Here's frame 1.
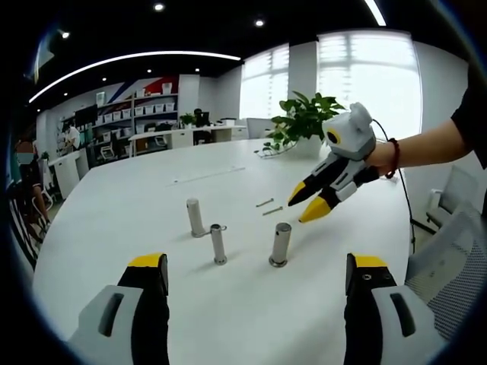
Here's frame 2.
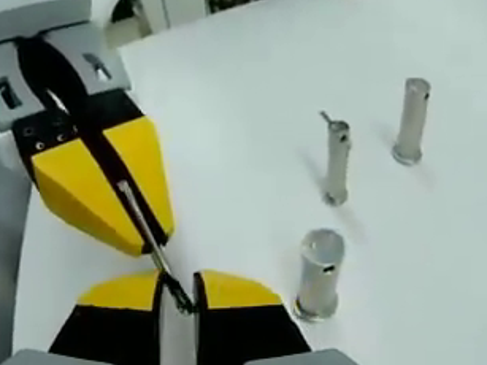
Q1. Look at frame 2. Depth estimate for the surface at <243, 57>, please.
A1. 40.5 cm

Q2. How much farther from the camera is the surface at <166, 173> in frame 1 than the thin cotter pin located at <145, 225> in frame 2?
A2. 41.9 cm

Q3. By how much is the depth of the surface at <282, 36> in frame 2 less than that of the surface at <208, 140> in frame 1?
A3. 355.1 cm

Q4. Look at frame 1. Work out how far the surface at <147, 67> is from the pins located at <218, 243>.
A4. 605.2 cm

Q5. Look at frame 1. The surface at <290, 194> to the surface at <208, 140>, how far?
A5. 396.6 cm

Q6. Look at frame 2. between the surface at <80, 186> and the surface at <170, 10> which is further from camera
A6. the surface at <170, 10>

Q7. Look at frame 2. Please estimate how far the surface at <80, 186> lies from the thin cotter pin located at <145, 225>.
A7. 2.5 cm

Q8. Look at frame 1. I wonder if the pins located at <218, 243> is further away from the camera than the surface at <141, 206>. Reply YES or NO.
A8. NO

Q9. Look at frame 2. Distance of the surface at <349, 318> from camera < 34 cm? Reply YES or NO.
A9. YES

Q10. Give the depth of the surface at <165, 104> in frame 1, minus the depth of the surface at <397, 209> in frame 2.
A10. 404.2 cm

